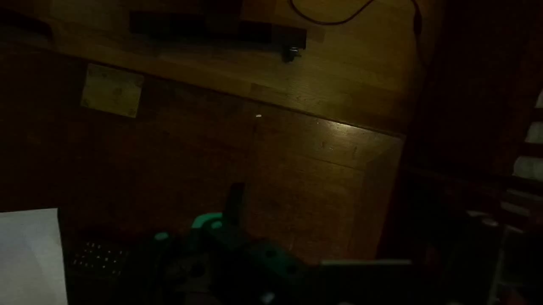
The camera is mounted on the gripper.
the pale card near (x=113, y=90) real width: 3.2 inches
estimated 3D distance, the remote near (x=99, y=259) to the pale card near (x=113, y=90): 10.1 inches
